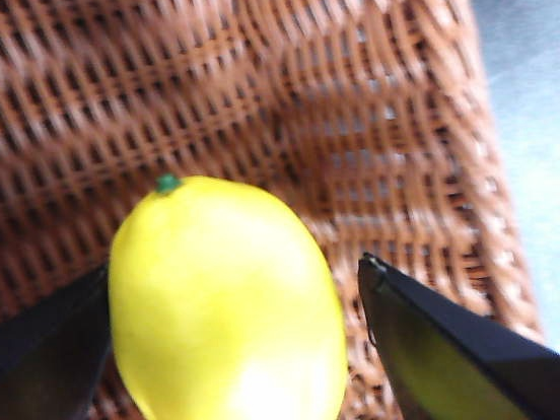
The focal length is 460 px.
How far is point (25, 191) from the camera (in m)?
0.128
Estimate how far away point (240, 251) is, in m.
0.103
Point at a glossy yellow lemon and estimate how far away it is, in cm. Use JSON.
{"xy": [225, 308], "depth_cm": 9.9}
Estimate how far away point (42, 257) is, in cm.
13.2
